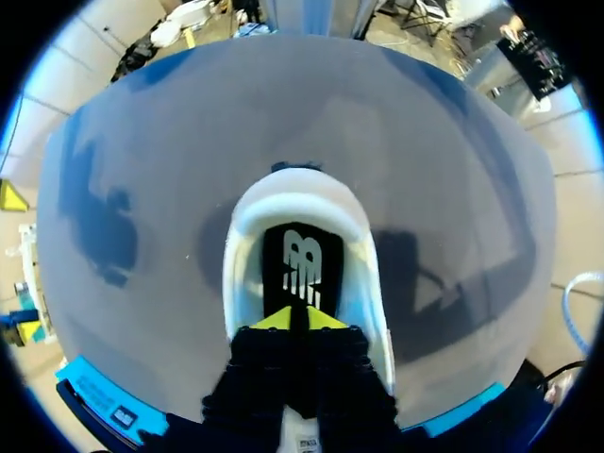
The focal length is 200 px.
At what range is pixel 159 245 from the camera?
18.0cm

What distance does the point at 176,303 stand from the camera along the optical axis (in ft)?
0.60

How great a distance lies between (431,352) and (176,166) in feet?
1.28

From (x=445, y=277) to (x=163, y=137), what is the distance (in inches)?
14.70

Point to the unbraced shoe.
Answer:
[243,264]

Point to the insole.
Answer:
[300,264]

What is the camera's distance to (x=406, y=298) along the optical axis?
0.19m

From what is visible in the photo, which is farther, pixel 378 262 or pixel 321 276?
pixel 378 262

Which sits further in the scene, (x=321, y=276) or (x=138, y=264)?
(x=138, y=264)

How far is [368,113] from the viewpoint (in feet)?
0.59

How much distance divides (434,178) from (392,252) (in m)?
0.10

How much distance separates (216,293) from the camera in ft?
0.60

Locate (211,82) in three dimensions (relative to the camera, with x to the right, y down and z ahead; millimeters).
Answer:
(-107, -181, 175)

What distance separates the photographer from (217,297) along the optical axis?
18.3 cm

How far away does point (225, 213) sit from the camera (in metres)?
0.18

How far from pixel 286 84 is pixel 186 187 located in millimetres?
155

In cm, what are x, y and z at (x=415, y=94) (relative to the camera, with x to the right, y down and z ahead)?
(14.8, -17.5, 17.9)

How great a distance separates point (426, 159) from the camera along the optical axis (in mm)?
181
